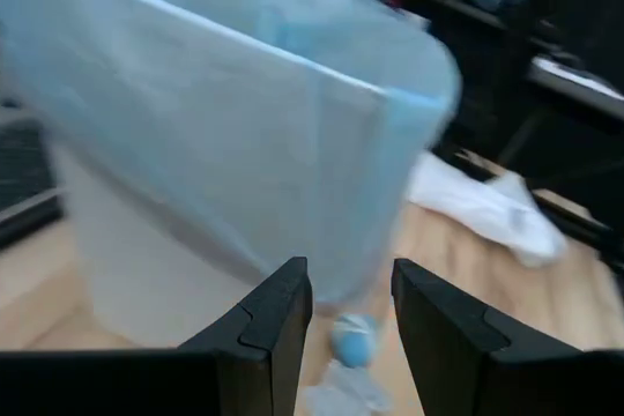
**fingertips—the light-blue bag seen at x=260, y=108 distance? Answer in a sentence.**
From the end effector fingertips to the light-blue bag it is 7.2 cm.

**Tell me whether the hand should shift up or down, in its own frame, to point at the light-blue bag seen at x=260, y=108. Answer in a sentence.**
For pointing at the light-blue bag seen at x=260, y=108, the required vertical shift in gripper coordinates is up.

